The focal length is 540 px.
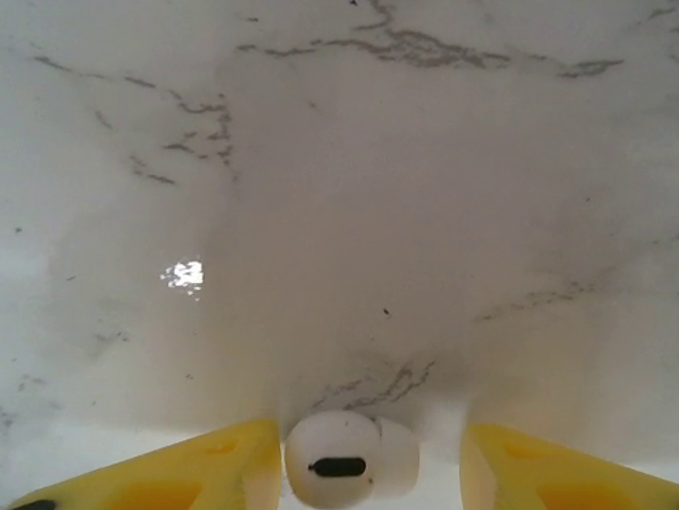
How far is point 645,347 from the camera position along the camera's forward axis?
0.08m

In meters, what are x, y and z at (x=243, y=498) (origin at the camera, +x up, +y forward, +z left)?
(-0.032, 0.073, 0.013)

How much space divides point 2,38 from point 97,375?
5.6cm

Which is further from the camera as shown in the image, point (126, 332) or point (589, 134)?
point (126, 332)

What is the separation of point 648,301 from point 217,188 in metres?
0.07

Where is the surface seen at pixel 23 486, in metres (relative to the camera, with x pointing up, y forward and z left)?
(-0.047, 0.114, 0.064)

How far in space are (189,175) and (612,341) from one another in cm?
6.9

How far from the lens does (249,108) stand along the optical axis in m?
0.07

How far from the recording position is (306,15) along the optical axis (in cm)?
6.6

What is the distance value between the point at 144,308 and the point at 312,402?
0.03m

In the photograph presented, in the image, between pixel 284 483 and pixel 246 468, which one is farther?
pixel 284 483

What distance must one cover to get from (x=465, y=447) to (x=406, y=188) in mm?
46

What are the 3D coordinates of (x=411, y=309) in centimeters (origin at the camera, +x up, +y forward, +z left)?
(-0.8, 8.3, -1.1)

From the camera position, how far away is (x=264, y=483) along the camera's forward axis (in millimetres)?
84

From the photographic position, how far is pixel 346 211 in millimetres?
77

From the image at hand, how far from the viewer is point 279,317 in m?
0.09

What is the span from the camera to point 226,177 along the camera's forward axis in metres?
0.08

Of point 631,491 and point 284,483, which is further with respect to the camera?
point 284,483

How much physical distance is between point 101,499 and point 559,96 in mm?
76

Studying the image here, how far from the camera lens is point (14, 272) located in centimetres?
9.0

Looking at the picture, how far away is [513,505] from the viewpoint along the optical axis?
0.06 meters
